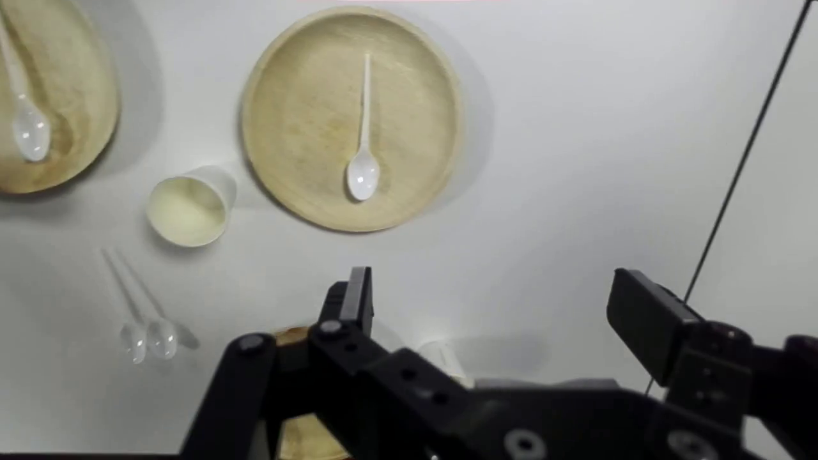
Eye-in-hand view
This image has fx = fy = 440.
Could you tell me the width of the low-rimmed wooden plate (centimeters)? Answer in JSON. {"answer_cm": 24.5}
